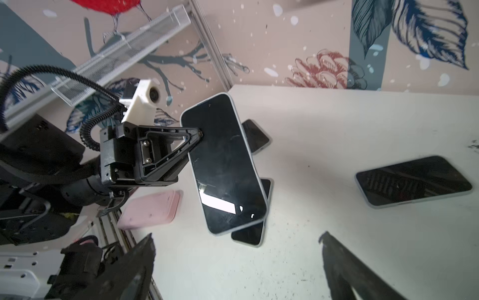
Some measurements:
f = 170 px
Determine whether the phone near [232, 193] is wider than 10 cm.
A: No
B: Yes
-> A
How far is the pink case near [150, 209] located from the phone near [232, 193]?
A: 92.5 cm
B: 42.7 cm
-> B
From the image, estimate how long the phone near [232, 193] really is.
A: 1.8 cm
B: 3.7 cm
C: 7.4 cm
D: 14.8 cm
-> D
